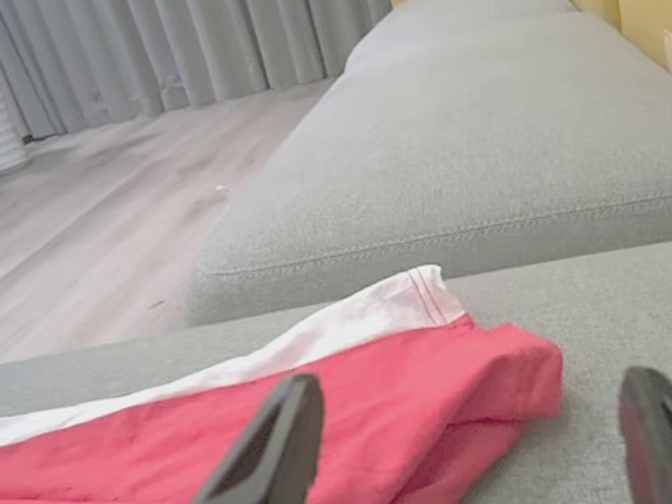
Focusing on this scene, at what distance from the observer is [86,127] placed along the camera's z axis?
13.807ft

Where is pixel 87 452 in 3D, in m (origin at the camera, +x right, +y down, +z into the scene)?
(-0.098, 0.080, 0.305)

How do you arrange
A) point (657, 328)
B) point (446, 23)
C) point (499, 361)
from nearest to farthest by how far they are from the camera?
point (499, 361), point (657, 328), point (446, 23)

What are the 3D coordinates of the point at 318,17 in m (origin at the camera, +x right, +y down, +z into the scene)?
(-0.069, -1.131, 3.793)

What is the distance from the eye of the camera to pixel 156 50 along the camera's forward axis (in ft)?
13.085

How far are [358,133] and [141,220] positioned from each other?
1484 millimetres

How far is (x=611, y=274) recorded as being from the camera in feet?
1.282

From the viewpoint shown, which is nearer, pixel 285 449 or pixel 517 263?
pixel 285 449

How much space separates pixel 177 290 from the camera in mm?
1631

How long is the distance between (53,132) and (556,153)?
3.979 meters

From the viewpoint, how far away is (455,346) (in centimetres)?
29.6

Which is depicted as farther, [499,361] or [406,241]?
[406,241]

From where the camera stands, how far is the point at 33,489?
0.903 ft

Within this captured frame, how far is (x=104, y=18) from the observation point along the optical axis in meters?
3.972

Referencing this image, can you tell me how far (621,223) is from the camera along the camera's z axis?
0.588 meters

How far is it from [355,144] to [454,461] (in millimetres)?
624

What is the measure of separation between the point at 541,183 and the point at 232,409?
41.0 centimetres

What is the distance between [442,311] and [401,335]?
28 mm

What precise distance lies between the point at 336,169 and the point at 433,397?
54.4cm

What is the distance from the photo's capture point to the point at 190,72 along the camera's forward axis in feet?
13.123

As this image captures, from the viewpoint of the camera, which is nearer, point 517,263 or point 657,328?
point 657,328

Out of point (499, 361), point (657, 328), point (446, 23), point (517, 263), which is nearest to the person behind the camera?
point (499, 361)

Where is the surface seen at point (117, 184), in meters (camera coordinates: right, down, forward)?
(-0.738, -0.222, 2.743)
